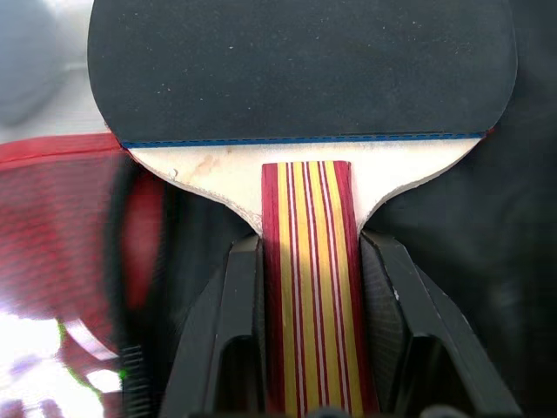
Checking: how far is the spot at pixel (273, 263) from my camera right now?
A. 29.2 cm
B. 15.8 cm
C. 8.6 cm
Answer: C. 8.6 cm
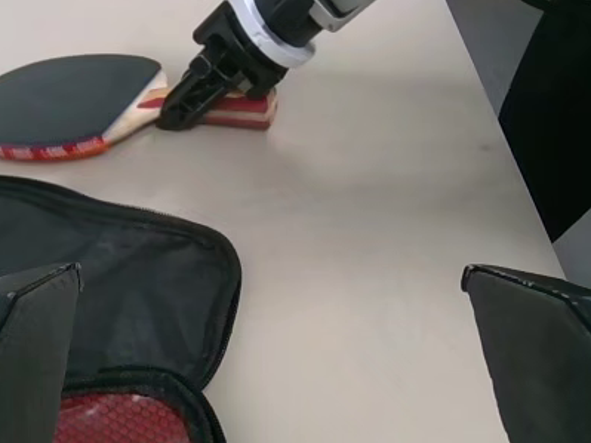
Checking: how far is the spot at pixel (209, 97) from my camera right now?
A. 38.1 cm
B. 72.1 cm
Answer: A. 38.1 cm
